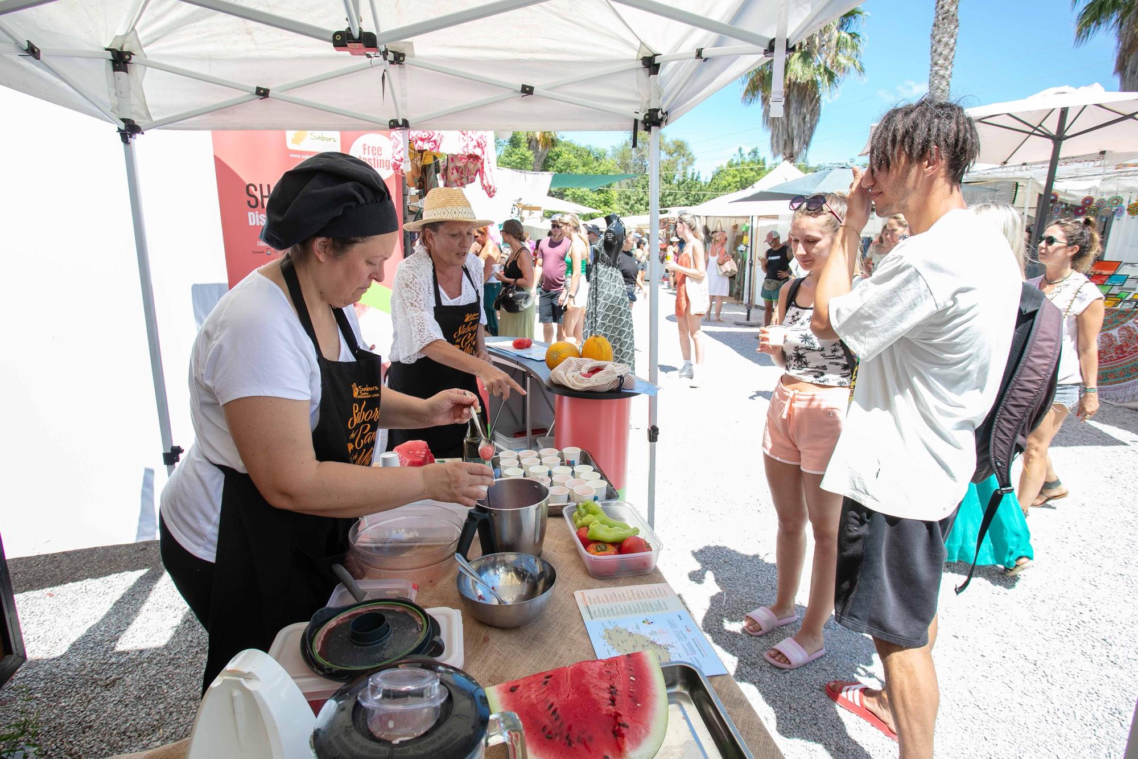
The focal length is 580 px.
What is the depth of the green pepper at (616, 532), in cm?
153.3
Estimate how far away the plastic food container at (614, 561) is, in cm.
147.6
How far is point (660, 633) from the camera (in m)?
1.277
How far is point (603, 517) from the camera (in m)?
1.669
